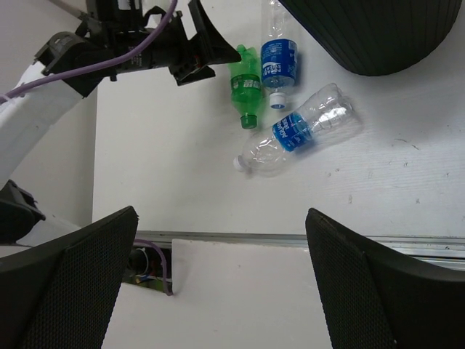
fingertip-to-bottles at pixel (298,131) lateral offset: right by 4.4 inches
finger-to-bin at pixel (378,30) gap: 11.7 inches
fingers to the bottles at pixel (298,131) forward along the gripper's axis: 10.9 inches
